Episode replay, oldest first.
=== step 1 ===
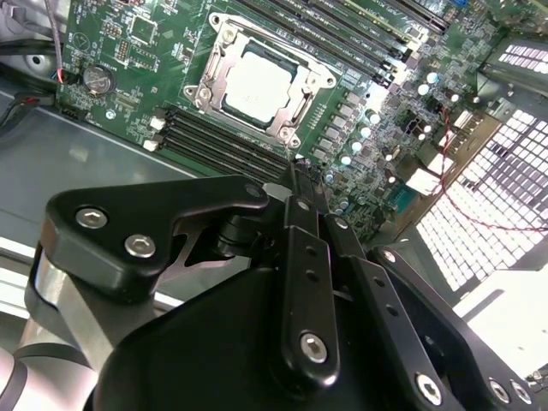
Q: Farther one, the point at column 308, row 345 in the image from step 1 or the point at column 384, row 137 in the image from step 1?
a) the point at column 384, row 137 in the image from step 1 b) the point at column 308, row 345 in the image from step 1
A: a) the point at column 384, row 137 in the image from step 1
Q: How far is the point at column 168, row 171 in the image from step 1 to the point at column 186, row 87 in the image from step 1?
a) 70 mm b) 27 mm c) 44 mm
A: a) 70 mm
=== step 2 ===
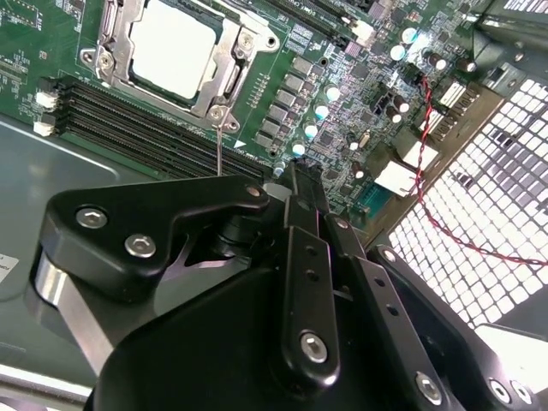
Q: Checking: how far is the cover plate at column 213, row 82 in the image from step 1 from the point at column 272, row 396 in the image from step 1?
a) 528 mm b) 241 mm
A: b) 241 mm
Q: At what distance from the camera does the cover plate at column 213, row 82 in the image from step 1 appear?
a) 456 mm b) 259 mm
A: b) 259 mm
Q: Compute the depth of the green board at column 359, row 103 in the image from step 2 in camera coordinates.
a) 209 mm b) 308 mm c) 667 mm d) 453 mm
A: a) 209 mm
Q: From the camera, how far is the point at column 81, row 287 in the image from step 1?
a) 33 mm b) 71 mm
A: b) 71 mm
